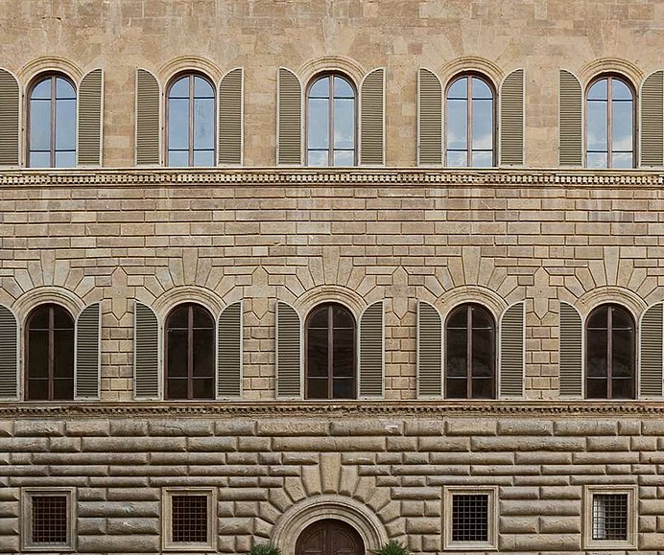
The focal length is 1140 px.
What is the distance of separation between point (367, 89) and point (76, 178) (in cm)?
592

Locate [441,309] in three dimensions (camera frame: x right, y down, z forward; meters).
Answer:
(2.10, 0.61, 22.10)

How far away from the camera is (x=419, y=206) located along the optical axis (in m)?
22.2

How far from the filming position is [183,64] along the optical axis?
2221cm

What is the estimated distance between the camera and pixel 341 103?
22469 millimetres

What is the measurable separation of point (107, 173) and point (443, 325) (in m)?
7.10

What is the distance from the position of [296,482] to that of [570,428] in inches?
210

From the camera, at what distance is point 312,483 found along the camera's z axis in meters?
21.7

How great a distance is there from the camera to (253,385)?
2180 cm

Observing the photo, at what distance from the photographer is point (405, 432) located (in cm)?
2191

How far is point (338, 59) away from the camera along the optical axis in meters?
22.4

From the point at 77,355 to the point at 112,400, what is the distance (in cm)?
111

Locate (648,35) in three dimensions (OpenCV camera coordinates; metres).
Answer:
(6.19, -4.75, 22.78)

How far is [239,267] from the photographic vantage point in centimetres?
2192

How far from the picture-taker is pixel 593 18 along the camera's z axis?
74.7ft

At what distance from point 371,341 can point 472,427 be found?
2.51 meters

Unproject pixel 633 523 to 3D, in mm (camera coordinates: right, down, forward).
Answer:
(5737, 4700, 22141)

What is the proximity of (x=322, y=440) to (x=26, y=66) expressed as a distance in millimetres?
9299
